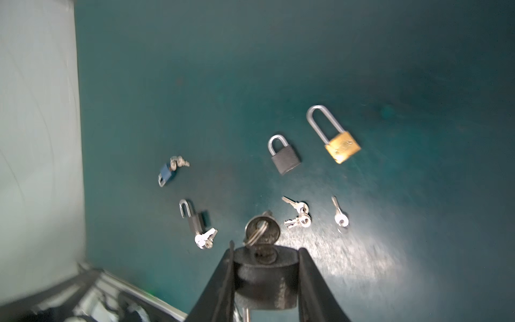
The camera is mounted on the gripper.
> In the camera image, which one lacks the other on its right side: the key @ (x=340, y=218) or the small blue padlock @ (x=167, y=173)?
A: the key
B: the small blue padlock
A
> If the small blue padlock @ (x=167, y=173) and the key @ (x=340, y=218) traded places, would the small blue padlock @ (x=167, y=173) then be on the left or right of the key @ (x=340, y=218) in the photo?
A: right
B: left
A
